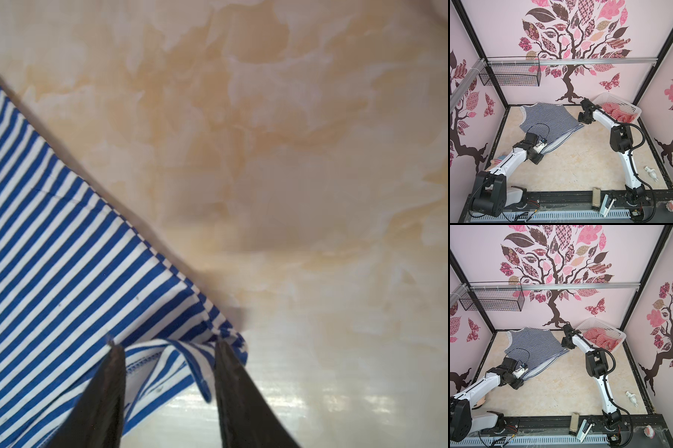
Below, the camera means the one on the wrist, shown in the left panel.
[request] Let me know whether the cream marbled table near (x=324, y=175) is farther from the camera than 60 mm. Reply YES or NO.
[reply] YES.
[request] If you stretched a string from pixel (x=39, y=309) straight to the cream marbled table near (x=324, y=175), how long would it be? Roughly is fine.
[reply] 182 mm.
[request] Work out how far pixel (x=132, y=270) is from the camera's viewpoint. Roughly is fine.
[reply] 138 mm.
